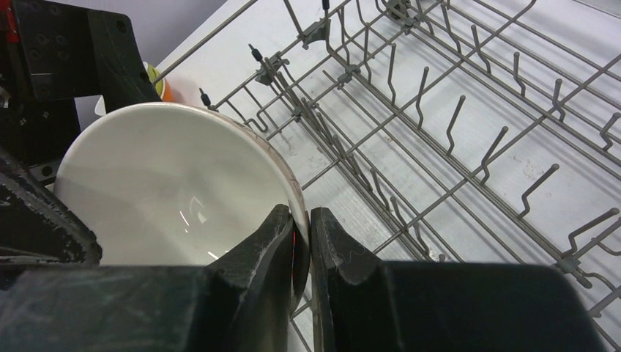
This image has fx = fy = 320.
Of pixel (14, 39) and pixel (589, 208), the more distant from the viewpoint is pixel (589, 208).
Pixel (131, 125) lies at roughly 5.5 in from the camera.
By my estimate, pixel (332, 81) is 17.7 in from the camera.
Relative to the camera, pixel (373, 263) sits at a depth of 3.2 in.
